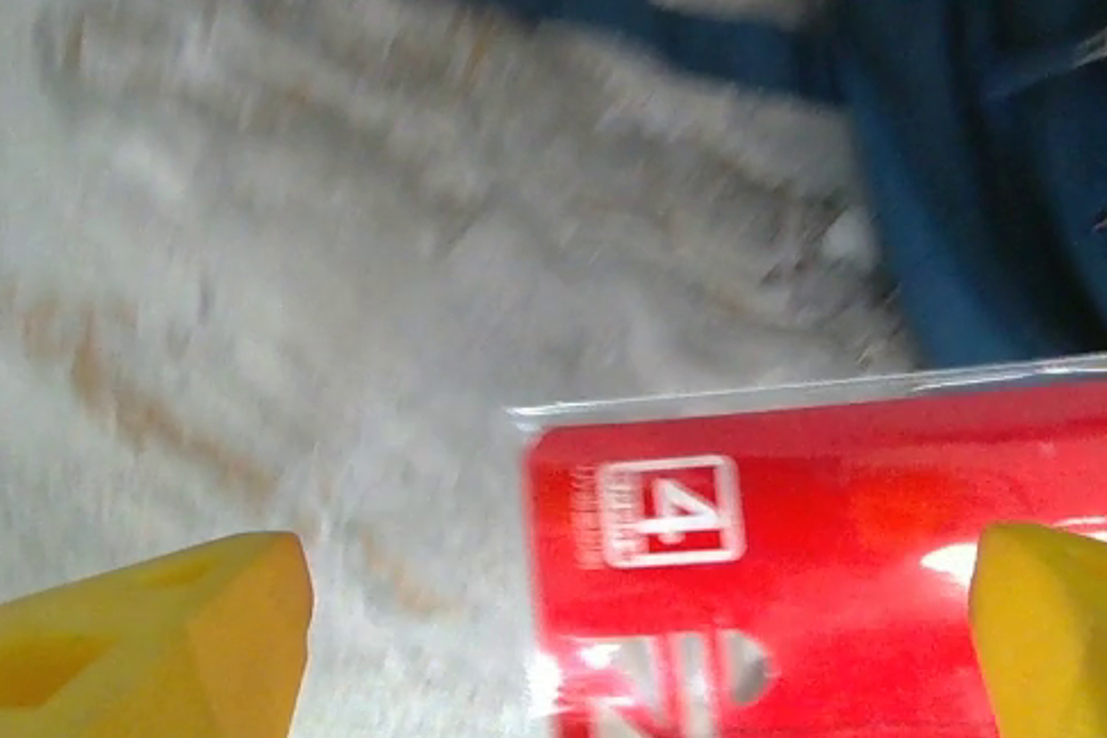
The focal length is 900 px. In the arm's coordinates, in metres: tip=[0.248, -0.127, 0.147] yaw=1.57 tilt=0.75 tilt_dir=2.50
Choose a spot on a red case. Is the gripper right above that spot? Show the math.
Red case: pixel (887, 584)
Spot straight below the gripper: (355, 458)
Offset right in the picture: about 0.062 m
Offset up in the picture: about -0.014 m
Picture right, in the arm's axes = (cos(yaw), sin(yaw)) = (cos(1.57), sin(1.57)) = (0.001, 1.000)
Picture up, in the arm's axes = (-sin(yaw), cos(yaw)) = (-1.000, 0.001)
Move = offset right * picture right + offset up * picture up = 0.062 * (0.001, 1.000) + (-0.014) * (-1.000, 0.001) = (0.014, 0.062) m
New position = tip + move = (0.248, -0.127) + (0.014, 0.062) = (0.262, -0.065) m
Length of the move = sqrt(0.014^2 + 0.062^2) = 0.064 m
Lined up (within 0.02 m)? 0.064 >= 0.02, so no
